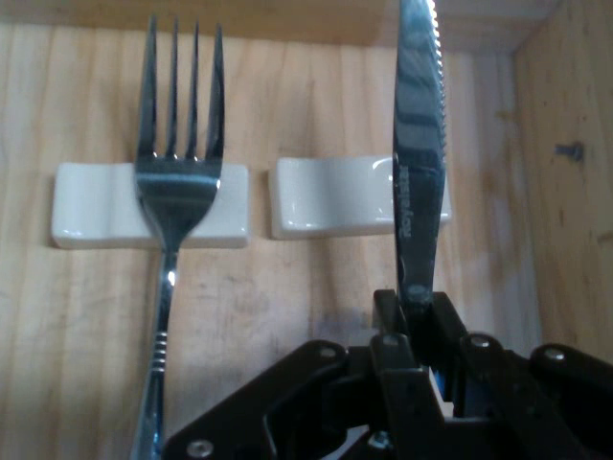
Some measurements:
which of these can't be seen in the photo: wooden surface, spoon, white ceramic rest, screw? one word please spoon
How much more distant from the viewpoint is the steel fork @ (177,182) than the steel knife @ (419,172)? 6.3 centimeters.
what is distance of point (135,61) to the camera 25.7 centimeters.
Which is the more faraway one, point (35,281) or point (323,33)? Point (323,33).
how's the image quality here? it's a bit soft and hazy, but the main objects are still easy to make out.
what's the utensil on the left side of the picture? a metal fork
